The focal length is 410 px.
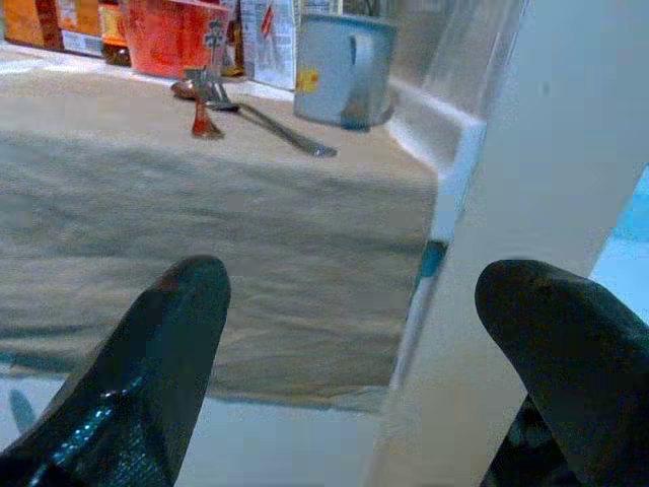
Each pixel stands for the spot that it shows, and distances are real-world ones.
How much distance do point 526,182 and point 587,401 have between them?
182 mm

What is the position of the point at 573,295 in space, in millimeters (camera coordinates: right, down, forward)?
(45, 10, 75)

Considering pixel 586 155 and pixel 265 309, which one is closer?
pixel 586 155

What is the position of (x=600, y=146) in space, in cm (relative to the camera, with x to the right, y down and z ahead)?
(14.7, -5.0, 21.9)

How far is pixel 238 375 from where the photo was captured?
0.991 feet

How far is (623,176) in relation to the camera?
226 millimetres

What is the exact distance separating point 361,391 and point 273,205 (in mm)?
167

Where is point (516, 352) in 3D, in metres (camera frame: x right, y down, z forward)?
(0.042, 0.025, 0.090)

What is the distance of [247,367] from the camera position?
0.974ft

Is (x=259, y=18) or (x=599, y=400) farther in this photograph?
(x=259, y=18)

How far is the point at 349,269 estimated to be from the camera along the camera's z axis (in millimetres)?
254

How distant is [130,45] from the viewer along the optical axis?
0.468 metres

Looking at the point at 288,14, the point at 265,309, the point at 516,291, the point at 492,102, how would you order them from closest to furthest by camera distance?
the point at 516,291 < the point at 492,102 < the point at 265,309 < the point at 288,14

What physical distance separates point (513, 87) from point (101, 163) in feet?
0.712

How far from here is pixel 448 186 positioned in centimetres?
23.0

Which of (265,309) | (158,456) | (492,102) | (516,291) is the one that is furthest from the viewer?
(265,309)

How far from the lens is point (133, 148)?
0.218 m

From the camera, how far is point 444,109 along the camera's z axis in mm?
263

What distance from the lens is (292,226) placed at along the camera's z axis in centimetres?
23.9

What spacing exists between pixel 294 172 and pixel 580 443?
180 mm

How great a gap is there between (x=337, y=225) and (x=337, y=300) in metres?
0.055

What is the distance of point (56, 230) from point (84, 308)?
0.057 m

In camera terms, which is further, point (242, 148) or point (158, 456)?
point (242, 148)
